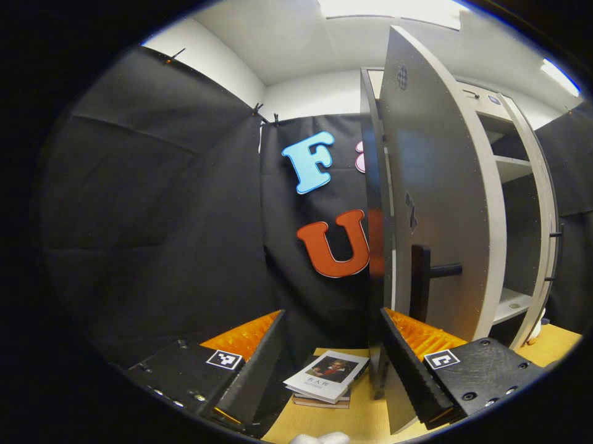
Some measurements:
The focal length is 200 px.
**Is the spot at column 385, row 166 located more distant from the camera compared to the spot at column 358, row 343?**
nope

**Is the spot at column 395, row 217 located more distant from the camera compared to the spot at column 176, row 263?**
nope

**Is the spot at column 169, row 210 located more distant from the camera compared to the spot at column 395, row 209?**
yep

